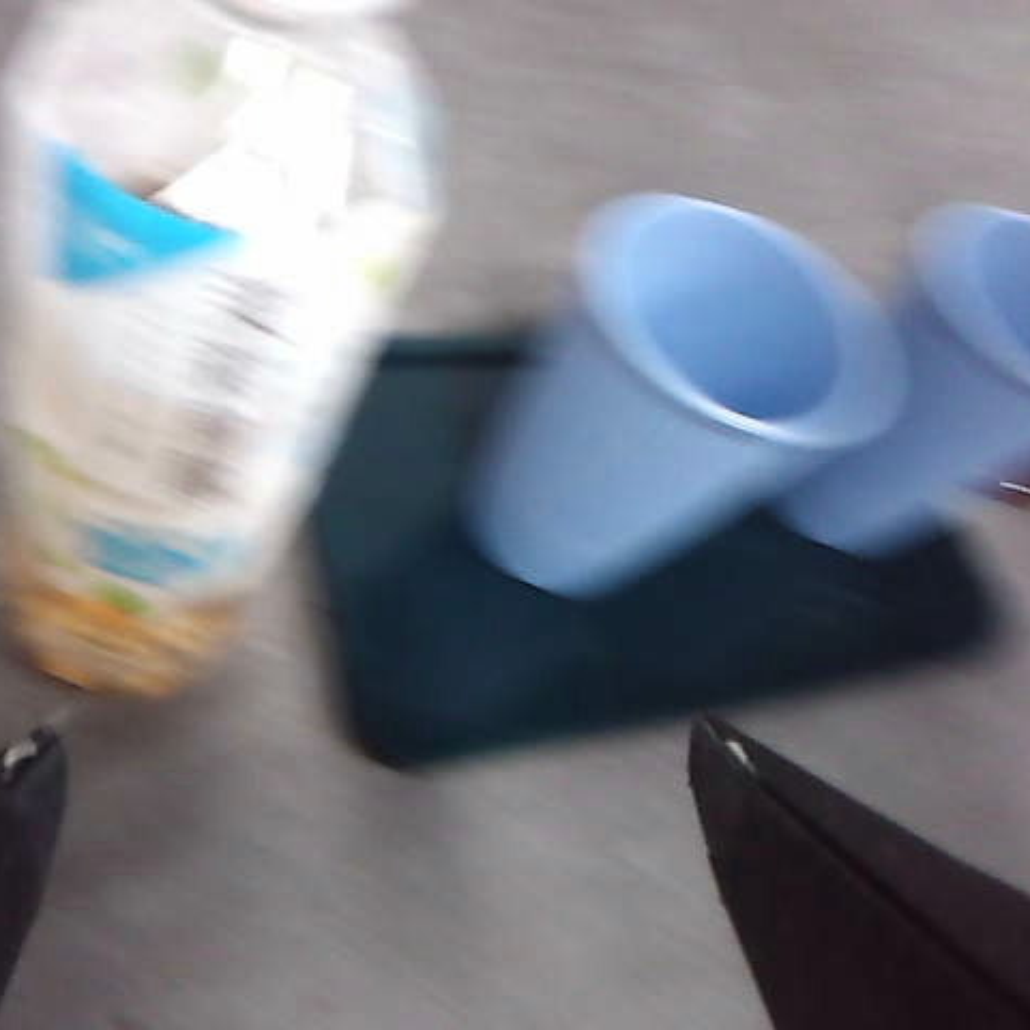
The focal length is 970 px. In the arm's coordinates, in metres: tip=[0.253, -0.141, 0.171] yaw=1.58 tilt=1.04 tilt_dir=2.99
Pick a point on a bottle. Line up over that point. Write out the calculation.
Bottle: at (219, 177)
Going straight down, the gripper lands at: (225, 1008)
Offset right in the picture ≈ -0.032 m
Offset up in the picture ≈ 0.069 m
Picture right, in the arm's axes = (cos(yaw), sin(yaw)) = (cos(1.58), sin(1.58)) = (-0.009, 1.000)
Picture up, in the arm's axes = (-sin(yaw), cos(yaw)) = (-1.000, -0.009)
Move = offset right × picture right + offset up × picture up = -0.032 × (-0.009, 1.000) + 0.069 × (-1.000, -0.009) = (-0.069, -0.033) m
Goal = tip + move = (0.253, -0.141) + (-0.069, -0.033) = (0.184, -0.174) m
Distance to move = √((-0.069)² + (-0.033)²) = 0.076 m
Already lined up (within 0.02 m)? 0.076 ≥ 0.02, so no
